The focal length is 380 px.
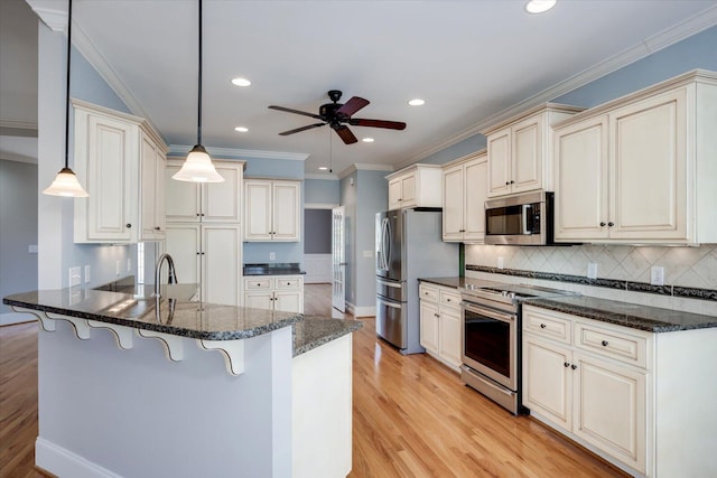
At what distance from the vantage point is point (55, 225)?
7.22 ft

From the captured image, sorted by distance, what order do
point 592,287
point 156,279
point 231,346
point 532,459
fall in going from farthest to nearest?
1. point 592,287
2. point 532,459
3. point 156,279
4. point 231,346

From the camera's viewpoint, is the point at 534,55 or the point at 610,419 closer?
the point at 610,419

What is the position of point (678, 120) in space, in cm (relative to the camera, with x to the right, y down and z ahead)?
(175, -65, 207)

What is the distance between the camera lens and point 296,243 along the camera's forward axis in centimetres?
586

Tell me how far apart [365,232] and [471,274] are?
247 cm

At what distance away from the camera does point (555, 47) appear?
2.64 m

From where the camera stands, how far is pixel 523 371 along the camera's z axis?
9.42 feet

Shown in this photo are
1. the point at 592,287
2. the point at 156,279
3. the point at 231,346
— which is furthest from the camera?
the point at 592,287

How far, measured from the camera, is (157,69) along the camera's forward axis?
303 centimetres

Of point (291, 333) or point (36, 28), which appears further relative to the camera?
point (36, 28)

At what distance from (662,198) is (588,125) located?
71 centimetres

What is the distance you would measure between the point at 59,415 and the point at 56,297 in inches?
30.1

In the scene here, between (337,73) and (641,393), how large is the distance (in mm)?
2946

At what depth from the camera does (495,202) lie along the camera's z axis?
345cm

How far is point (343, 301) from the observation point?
7.27m

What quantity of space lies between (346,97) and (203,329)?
2879 mm

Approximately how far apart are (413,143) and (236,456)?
459 centimetres

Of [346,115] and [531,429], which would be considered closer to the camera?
[531,429]

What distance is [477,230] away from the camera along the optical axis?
394cm

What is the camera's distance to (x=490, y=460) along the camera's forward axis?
234 centimetres

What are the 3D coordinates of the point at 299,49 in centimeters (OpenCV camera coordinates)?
(-42, -135, 270)

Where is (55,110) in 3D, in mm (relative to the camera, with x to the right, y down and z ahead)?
(-1742, -741, 2174)
